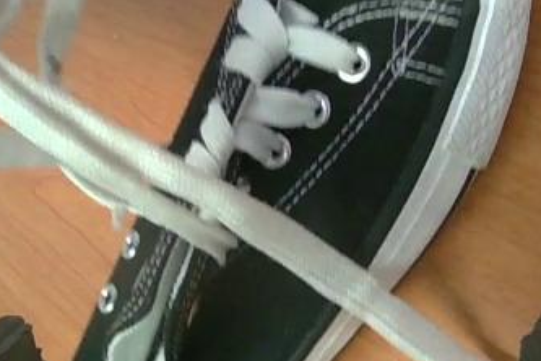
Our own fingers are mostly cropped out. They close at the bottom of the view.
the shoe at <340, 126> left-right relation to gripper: right
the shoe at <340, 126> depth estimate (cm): 17
